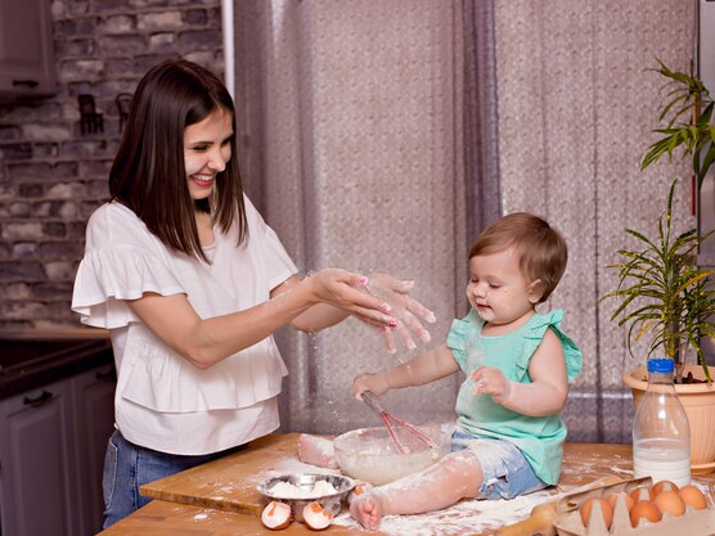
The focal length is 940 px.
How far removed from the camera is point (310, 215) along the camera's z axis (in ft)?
9.98

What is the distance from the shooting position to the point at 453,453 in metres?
1.62

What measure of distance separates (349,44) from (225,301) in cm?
141

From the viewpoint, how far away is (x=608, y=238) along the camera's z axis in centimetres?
282

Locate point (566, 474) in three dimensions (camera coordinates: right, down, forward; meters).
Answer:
(0.37, 0.37, 1.67)

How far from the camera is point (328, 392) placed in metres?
3.13

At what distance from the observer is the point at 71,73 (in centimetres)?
332

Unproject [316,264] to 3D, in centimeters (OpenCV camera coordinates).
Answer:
(-13, -1, 305)

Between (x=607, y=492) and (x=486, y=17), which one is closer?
(x=607, y=492)

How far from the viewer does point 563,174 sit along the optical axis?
112 inches

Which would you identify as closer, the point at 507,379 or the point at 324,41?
the point at 507,379

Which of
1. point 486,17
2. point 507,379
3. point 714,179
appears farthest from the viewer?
point 486,17

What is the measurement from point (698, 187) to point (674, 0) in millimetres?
750

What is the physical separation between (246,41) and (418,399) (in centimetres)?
137

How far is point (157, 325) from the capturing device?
169cm

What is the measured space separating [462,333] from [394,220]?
123cm

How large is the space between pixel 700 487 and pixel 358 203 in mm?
1650

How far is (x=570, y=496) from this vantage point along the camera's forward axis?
1.34 metres

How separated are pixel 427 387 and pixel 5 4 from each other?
6.20ft

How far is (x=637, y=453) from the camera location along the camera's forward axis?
155cm

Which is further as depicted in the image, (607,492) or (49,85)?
(49,85)

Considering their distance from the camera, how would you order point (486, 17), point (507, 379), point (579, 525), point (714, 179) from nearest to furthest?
point (579, 525) → point (507, 379) → point (714, 179) → point (486, 17)

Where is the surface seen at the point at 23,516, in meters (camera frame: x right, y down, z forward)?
(-0.96, 0.71, 2.71)
